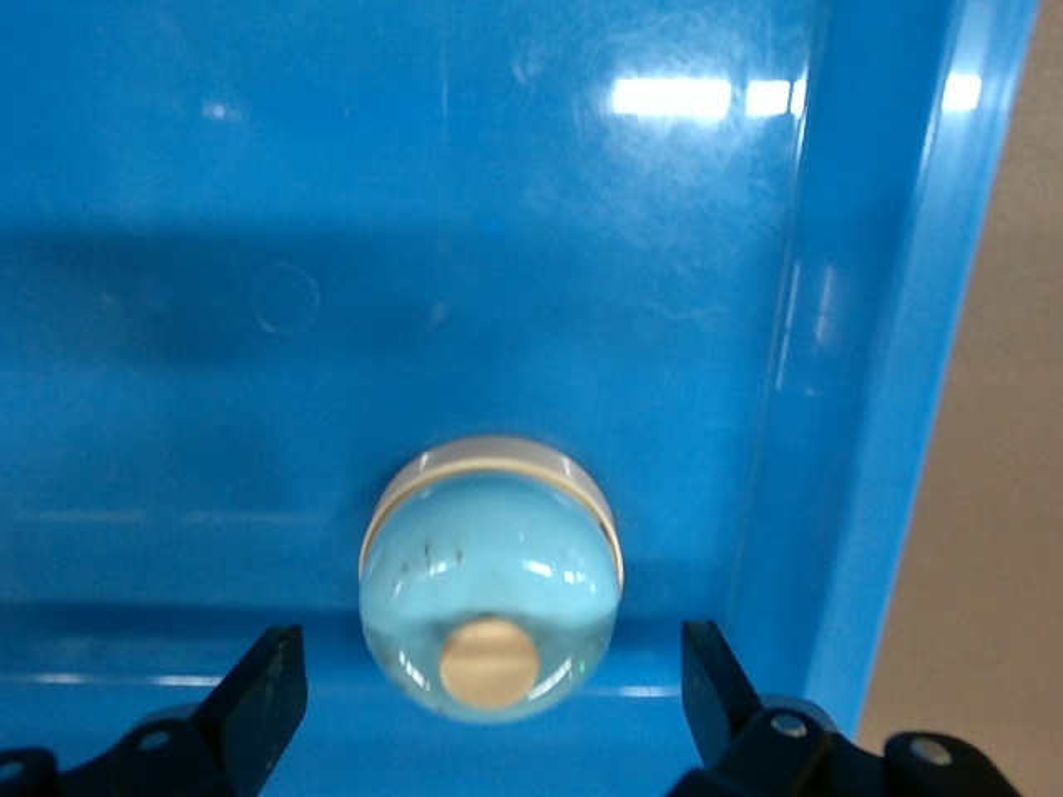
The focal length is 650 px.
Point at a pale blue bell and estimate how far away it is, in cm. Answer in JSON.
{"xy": [494, 575], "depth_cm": 12.7}
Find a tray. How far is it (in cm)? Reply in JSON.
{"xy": [500, 200], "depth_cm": 14.1}
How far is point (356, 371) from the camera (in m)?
0.152
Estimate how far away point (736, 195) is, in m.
0.140
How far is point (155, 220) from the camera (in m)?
0.141
